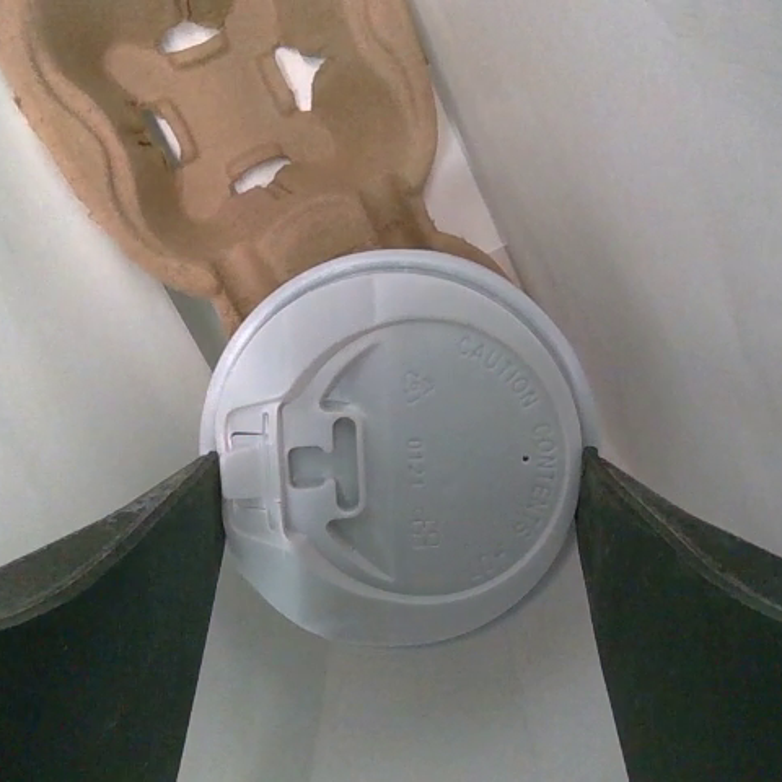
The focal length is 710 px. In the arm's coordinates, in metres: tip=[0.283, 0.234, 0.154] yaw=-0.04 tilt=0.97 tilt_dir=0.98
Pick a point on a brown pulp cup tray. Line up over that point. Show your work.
Brown pulp cup tray: pixel (318, 219)
Where the gripper would land: (401, 470)
Offset right in the picture ≈ 0.005 m (measured parallel to the ground, though from here the point appears left of the landing spot)
Offset up in the picture ≈ 0.057 m
Picture right, in the arm's axes = (cos(yaw), sin(yaw)) = (cos(-0.04), sin(-0.04)) = (0.999, -0.040)
Picture up, in the arm's axes = (-sin(yaw), cos(yaw)) = (0.040, 0.999)
Move = offset right · picture right + offset up · picture up = 0.005 · (0.999, -0.040) + 0.057 · (0.040, 0.999) = (0.007, 0.057) m
Goal = tip + move = (0.283, 0.234) + (0.007, 0.057) = (0.290, 0.291) m
Distance to move = √(0.007² + 0.057²) = 0.057 m
Lined up already (within 0.02 m)? 0.057 ≥ 0.02, so no
